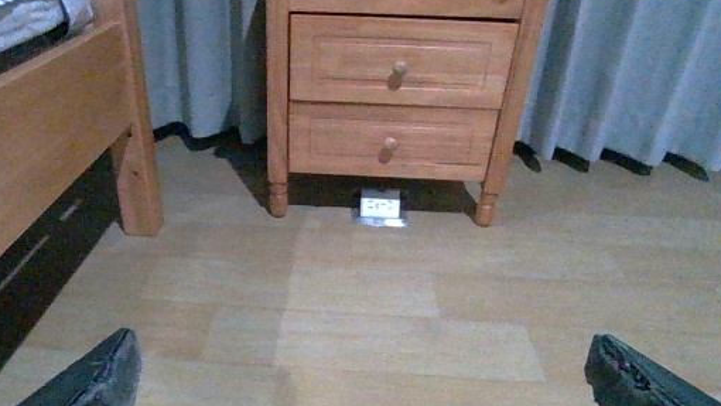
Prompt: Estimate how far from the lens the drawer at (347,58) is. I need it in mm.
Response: 947

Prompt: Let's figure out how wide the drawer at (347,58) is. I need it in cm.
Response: 13.8

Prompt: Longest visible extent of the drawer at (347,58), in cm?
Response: 36.7

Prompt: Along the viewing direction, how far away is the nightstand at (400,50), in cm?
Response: 93.6

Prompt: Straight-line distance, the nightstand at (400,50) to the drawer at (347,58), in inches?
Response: 3.5

